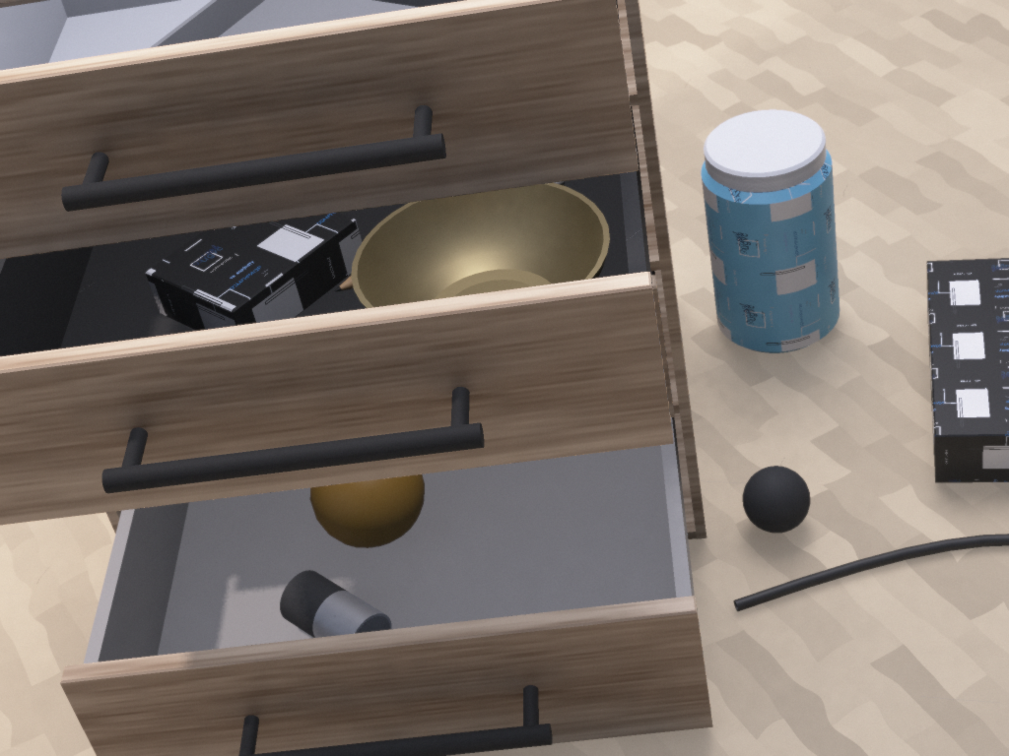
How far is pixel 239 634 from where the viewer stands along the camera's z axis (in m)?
1.02

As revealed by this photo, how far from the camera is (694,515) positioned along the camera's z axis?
101.8 cm

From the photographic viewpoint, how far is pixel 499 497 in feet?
3.52

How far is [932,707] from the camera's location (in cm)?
90.8

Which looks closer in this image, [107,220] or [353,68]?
[353,68]

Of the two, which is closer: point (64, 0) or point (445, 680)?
point (445, 680)

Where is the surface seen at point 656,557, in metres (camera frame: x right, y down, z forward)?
(0.090, 0.106, 1.012)

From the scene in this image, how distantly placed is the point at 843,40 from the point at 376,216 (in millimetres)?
625

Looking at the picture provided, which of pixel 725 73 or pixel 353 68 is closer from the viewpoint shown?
pixel 353 68

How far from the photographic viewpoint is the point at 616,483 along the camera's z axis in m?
1.07

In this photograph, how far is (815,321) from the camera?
1.13m

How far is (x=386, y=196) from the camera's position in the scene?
79.1 centimetres

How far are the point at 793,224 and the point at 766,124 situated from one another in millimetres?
71

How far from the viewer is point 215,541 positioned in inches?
42.75

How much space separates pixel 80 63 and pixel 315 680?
1.103 feet

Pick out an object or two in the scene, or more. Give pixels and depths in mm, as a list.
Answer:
- jar (772, 230): 1079 mm
- ball (776, 499): 998 mm

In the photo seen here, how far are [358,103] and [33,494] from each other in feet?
0.79

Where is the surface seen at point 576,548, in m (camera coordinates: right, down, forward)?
(0.043, 0.102, 1.029)
